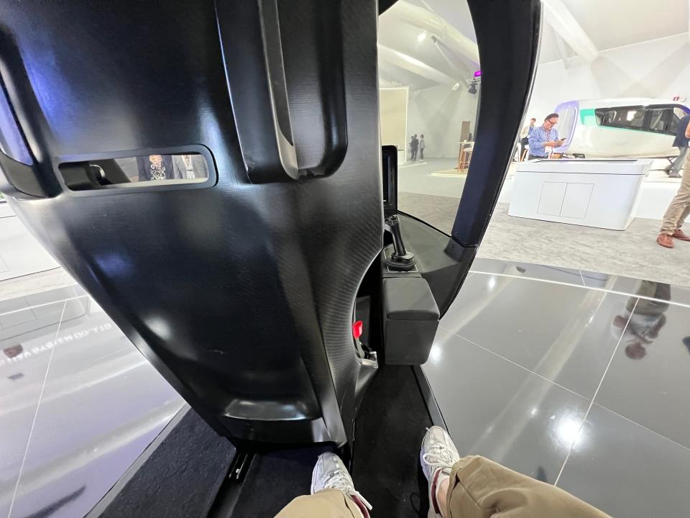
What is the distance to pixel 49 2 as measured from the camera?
0.81 feet

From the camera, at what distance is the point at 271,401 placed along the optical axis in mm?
630

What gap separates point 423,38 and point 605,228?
159 inches

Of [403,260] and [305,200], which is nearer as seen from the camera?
[305,200]

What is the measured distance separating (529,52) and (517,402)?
128 centimetres

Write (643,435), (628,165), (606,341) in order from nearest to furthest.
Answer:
1. (643,435)
2. (606,341)
3. (628,165)

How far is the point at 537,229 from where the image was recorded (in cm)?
370

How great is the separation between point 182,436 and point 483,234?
142 cm

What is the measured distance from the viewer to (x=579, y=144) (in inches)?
217

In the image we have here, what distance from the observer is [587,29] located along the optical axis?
19.1ft

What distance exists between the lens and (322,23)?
279 millimetres

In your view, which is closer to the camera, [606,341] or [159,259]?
[159,259]

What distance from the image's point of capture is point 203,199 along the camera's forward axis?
0.33m

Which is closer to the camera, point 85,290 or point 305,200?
point 305,200

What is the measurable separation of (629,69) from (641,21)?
103 cm

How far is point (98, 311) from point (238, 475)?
1.94 m

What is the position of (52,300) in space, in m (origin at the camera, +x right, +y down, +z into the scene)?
(-2.59, 0.37, 2.39)

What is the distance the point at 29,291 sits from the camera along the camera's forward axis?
2.65 m

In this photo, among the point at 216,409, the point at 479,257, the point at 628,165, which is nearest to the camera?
the point at 216,409

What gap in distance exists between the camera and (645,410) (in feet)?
3.68

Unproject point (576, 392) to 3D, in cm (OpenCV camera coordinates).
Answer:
(104, 60, 121)

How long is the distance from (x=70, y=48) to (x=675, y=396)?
2.11 m

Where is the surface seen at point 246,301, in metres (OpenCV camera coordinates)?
(-0.16, 0.07, 0.42)
